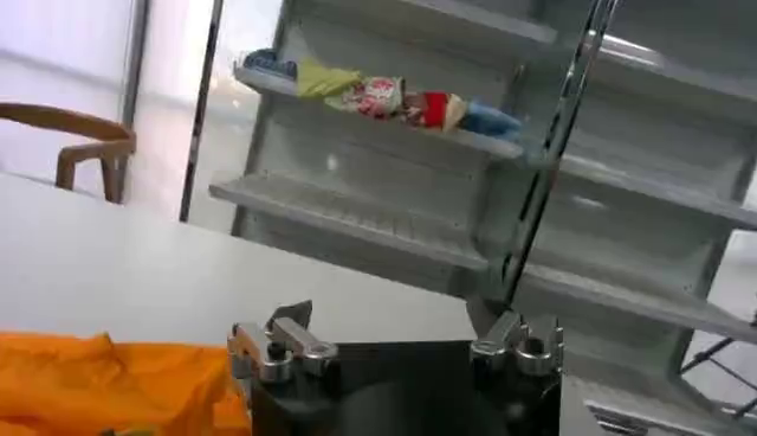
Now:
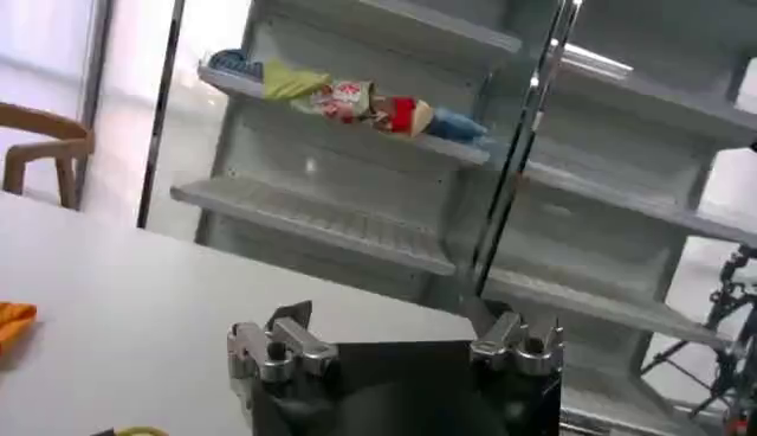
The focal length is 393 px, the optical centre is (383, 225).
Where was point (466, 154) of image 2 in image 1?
[499, 148]
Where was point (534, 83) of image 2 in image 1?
[570, 75]
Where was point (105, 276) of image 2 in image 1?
[165, 270]
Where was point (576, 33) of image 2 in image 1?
[615, 22]
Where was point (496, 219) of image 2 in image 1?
[531, 214]
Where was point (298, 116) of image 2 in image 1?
[332, 113]
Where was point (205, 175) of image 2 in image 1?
[240, 174]
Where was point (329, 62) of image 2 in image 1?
[359, 59]
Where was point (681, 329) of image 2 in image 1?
[724, 327]
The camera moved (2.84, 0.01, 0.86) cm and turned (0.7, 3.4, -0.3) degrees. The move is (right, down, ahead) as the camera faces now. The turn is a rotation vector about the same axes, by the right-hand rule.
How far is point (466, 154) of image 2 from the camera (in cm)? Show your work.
In image 1: (499, 148)
Lens distortion: small
With the camera's turn undone = (499, 148) rotated by (-0.7, -3.4, 0.3) degrees = (474, 155)
Parallax in x = 474 - 466 = 8 px, too small to triangulate
Estimated depth ≈ 118.0 cm
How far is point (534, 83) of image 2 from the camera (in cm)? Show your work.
In image 1: (570, 75)
Lens distortion: small
With the camera's turn undone = (570, 75) rotated by (-0.7, -3.4, 0.3) degrees = (542, 85)
Parallax in x = 542 - 534 = 8 px, too small to triangulate
Estimated depth ≈ 101.6 cm
